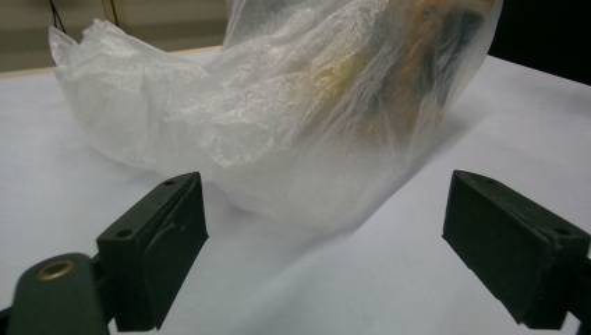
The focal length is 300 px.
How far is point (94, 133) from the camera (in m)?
0.20
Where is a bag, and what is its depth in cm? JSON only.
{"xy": [279, 117], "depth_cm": 15.3}
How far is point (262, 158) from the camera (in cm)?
14.8
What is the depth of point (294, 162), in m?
0.16
